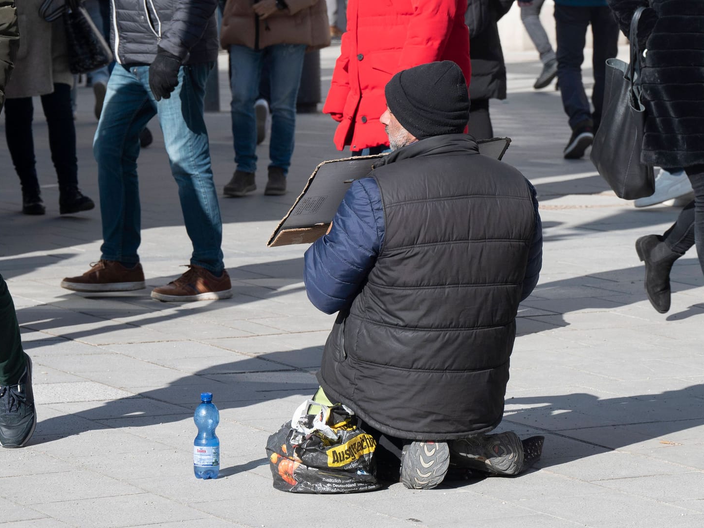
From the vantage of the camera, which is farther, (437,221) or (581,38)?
(581,38)

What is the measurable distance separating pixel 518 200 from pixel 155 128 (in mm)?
22293

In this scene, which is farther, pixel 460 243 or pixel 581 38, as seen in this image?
pixel 581 38

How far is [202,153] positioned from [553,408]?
4.13m

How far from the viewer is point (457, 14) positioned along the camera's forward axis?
11.9 metres

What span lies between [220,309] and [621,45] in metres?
43.6

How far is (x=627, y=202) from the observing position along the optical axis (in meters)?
20.5

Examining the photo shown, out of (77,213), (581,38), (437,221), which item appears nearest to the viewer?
(437,221)

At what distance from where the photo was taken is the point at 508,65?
168 feet

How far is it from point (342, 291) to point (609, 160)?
481cm

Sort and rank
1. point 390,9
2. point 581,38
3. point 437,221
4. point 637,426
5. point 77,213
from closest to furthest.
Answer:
point 437,221
point 637,426
point 390,9
point 77,213
point 581,38

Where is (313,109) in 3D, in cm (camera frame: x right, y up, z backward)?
(-47, 186, -3309)

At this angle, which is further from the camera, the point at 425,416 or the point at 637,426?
the point at 637,426

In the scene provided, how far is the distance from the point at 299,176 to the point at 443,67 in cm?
1444

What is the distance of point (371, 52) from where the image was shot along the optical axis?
11916 millimetres

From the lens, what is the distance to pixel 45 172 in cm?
2256

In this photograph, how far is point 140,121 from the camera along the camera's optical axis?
14019mm

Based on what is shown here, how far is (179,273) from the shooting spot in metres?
15.1

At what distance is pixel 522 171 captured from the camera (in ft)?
76.7

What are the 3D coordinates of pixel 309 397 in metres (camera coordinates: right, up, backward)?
(-0.16, -0.50, -10.23)

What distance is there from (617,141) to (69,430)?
4015 mm

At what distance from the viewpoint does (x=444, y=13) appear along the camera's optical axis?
11568 mm

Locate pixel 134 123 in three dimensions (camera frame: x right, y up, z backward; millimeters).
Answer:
(-1108, 714, -13995)
